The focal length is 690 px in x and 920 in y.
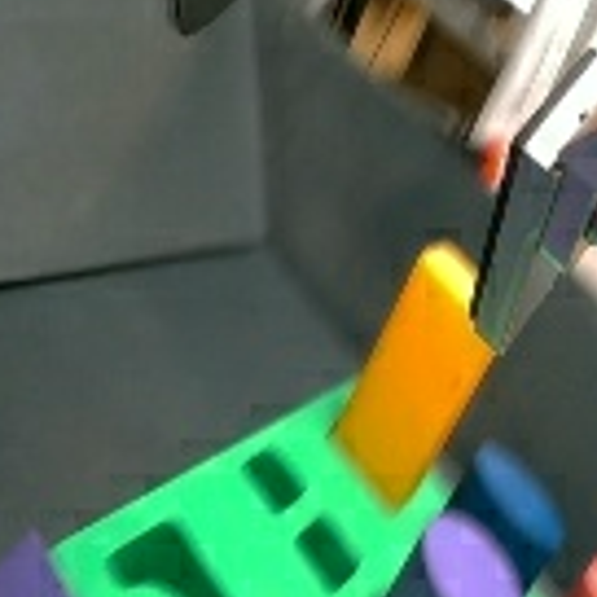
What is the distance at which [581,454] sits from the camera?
0.49 m

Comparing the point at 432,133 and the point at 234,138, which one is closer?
the point at 432,133

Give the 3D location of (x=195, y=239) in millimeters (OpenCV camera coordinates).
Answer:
(-82, -36, 544)

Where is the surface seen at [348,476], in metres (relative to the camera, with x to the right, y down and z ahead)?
(0.028, 0.073, 0.381)

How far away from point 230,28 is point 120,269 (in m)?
0.21

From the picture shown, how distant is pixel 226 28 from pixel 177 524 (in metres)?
0.39

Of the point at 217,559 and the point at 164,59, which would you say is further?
the point at 164,59

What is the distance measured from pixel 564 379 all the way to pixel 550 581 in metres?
0.11

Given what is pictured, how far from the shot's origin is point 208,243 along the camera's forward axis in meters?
0.56

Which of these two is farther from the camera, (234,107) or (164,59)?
(234,107)

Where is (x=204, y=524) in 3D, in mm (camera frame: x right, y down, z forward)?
(-42, 75, 307)

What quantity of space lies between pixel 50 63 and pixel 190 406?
0.20 meters

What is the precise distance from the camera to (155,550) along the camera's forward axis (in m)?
0.30

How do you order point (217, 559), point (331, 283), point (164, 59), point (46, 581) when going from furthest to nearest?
point (331, 283)
point (164, 59)
point (217, 559)
point (46, 581)

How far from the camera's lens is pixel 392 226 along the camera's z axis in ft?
1.85

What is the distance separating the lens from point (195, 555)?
0.978 feet

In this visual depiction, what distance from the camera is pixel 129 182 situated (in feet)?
1.62

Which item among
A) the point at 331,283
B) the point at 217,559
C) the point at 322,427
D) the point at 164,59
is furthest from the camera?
the point at 331,283

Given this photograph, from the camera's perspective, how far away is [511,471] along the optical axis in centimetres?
36.3

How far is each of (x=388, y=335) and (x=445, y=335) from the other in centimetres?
3.3

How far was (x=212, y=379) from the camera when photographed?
46.1 cm

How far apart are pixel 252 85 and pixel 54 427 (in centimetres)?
33.2

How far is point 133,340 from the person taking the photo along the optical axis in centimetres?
44.6
